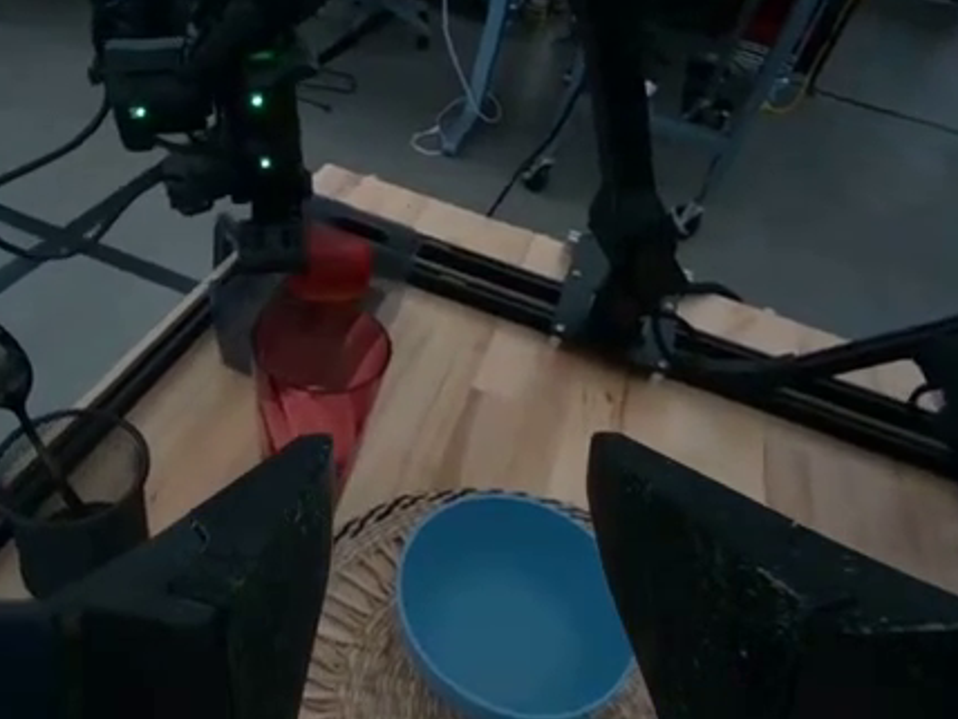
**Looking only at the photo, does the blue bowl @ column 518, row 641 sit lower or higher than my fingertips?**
lower

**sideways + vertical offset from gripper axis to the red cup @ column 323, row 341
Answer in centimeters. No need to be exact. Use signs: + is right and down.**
(-7, 11)

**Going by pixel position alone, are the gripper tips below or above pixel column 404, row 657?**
above

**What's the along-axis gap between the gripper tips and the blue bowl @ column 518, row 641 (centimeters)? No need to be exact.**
28

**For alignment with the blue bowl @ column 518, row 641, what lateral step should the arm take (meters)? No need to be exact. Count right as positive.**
0.06

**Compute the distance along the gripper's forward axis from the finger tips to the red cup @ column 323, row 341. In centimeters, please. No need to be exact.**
37

